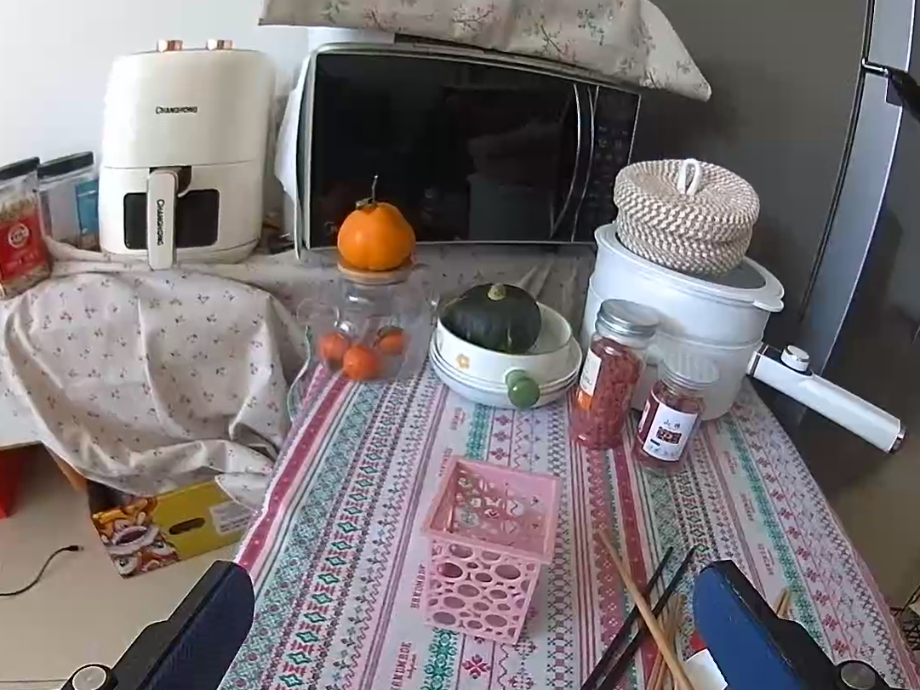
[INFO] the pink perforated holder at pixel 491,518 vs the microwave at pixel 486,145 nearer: The pink perforated holder.
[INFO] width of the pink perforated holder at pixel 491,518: 69 mm.
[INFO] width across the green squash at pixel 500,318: 105 mm.
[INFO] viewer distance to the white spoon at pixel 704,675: 324 mm.
